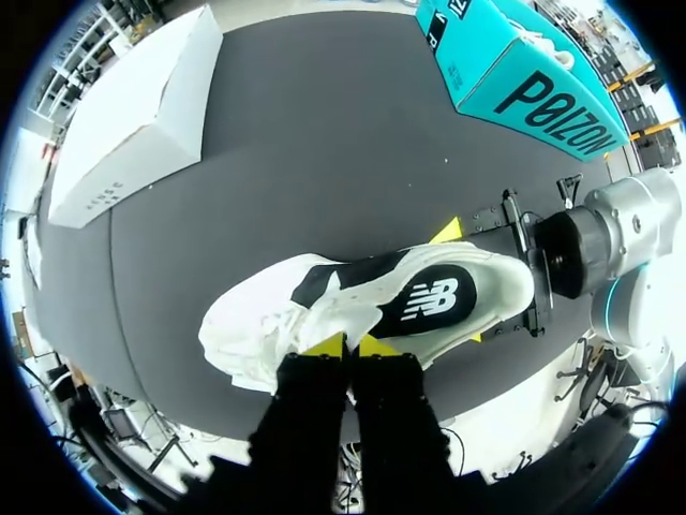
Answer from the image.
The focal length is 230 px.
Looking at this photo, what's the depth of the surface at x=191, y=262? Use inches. About 8.6 in from the camera.
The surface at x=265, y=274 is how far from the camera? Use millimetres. The depth is 210 mm.
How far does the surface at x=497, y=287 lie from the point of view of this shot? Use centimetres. I'd estimate 15.7 cm.
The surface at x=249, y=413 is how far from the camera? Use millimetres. The camera is 219 mm from the surface at x=249, y=413.
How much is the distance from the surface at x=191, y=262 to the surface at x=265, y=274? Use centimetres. The distance is about 10.4 cm.
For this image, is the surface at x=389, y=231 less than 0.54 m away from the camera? Yes
